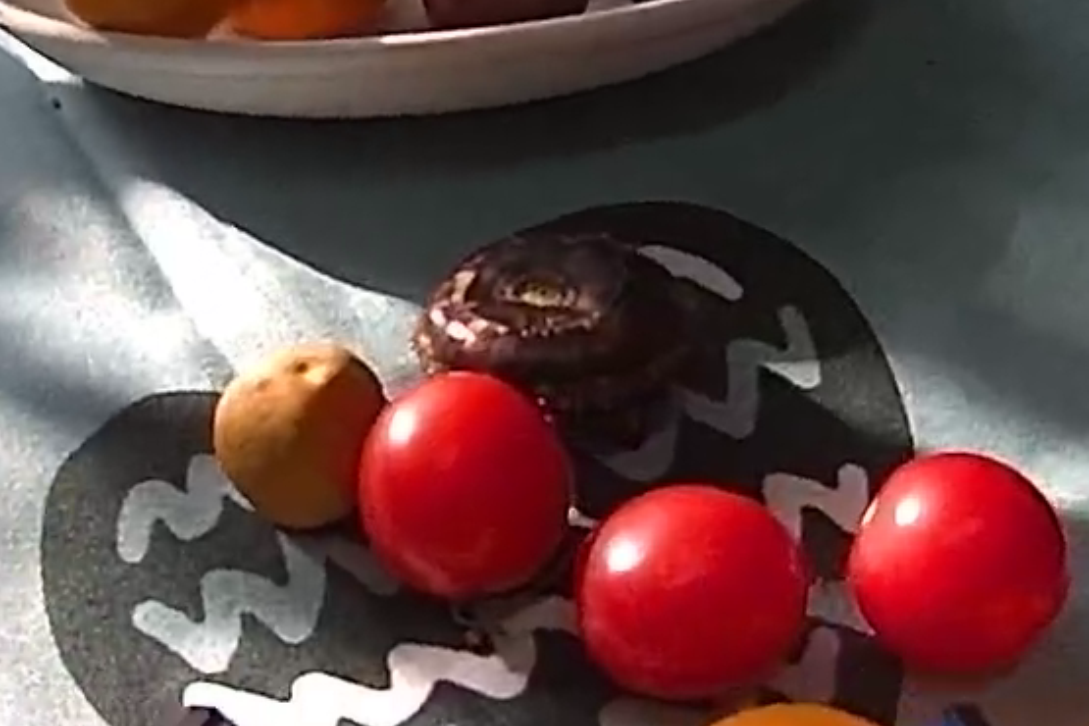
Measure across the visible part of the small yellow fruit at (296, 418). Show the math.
Actual span: about 2.8 cm
Opposite edges: (267, 521), (319, 342)
Apparent span = sqrt((319 - 267)^2 + (521 - 342)^2) = 186 px
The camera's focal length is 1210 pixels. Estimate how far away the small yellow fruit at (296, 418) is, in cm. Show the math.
Depth = focal length * actual span / apparent span = 1210 * 2.8 / 186 = 18.2 cm
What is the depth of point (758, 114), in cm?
25.9
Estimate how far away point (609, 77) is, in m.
0.239
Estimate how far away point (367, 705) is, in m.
0.163
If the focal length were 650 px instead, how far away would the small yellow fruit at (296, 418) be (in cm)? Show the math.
Depth = focal length * actual span / apparent span = 650 * 2.8 / 186 = 9.8 cm
